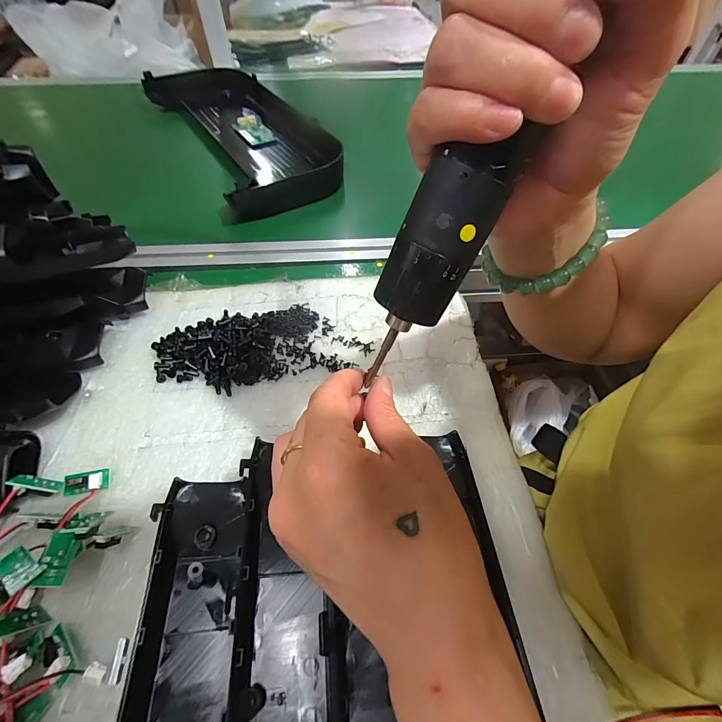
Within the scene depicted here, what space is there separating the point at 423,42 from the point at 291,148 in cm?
58.0

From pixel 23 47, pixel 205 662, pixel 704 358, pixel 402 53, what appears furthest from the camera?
pixel 23 47

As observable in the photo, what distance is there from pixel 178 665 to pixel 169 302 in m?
0.30

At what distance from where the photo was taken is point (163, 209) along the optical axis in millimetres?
692

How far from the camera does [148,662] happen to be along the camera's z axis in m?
0.20

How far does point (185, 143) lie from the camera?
0.66 meters

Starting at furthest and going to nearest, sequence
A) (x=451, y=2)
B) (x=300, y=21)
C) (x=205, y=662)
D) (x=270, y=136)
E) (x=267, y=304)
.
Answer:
(x=300, y=21)
(x=270, y=136)
(x=267, y=304)
(x=205, y=662)
(x=451, y=2)

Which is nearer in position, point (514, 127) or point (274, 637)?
point (514, 127)

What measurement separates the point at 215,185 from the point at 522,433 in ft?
2.92

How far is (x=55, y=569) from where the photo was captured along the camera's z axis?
19.8 cm

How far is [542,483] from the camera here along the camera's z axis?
340 millimetres

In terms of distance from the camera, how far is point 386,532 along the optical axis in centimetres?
12.3

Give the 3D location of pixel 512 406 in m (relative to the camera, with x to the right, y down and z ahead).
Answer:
(0.421, 0.127, 1.005)

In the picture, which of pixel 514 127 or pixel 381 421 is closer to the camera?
pixel 514 127

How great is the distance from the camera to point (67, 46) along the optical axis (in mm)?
1486

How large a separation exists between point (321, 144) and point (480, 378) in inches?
17.35

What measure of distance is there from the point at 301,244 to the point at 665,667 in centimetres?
44.3

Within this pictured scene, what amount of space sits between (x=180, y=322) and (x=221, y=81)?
636 millimetres

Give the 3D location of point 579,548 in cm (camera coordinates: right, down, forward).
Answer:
(13.3, 11.5, 22.0)

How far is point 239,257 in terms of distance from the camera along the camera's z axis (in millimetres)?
422

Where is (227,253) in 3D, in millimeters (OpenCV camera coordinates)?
(-159, -127, 427)

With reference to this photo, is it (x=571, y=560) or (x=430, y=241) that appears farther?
(x=571, y=560)

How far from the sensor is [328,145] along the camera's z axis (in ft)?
1.73
